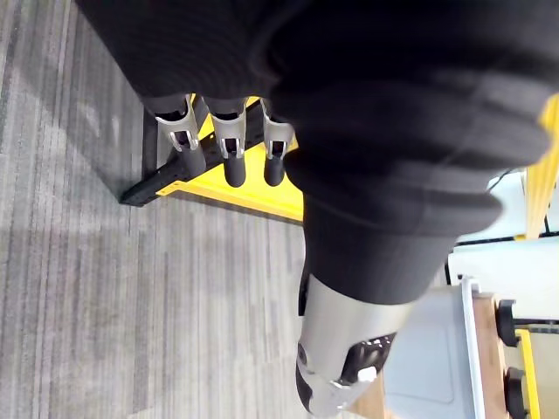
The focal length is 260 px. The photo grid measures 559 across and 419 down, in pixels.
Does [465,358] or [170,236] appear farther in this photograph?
[465,358]

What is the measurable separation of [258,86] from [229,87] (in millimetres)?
11

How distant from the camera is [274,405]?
0.82 metres

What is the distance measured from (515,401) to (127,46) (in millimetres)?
1225

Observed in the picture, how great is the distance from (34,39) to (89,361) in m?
0.63

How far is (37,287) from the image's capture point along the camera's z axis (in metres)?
0.47

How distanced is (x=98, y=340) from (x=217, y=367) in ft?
0.98

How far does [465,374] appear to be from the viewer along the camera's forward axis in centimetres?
90.5

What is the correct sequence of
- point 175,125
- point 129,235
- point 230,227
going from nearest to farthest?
point 175,125 < point 129,235 < point 230,227

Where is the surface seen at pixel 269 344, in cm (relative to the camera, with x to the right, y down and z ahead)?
(-5.2, 39.8, 84.3)

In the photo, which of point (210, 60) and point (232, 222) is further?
point (232, 222)

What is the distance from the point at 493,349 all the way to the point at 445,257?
1.09 m

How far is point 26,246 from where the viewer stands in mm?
465

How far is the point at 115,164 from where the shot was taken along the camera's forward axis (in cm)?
59.0

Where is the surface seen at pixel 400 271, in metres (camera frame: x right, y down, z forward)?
(0.027, 0.013, 0.063)

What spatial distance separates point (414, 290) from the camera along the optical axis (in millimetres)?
67

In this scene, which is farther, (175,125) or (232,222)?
(232,222)

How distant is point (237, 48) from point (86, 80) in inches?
27.75

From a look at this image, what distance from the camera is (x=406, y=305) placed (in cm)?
6.9

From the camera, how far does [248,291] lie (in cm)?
81.7

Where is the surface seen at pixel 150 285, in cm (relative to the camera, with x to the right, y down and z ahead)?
(-30.8, 15.3, 60.8)

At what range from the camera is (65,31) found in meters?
0.55

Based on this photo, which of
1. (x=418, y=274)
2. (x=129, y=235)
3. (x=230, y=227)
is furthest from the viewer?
(x=230, y=227)
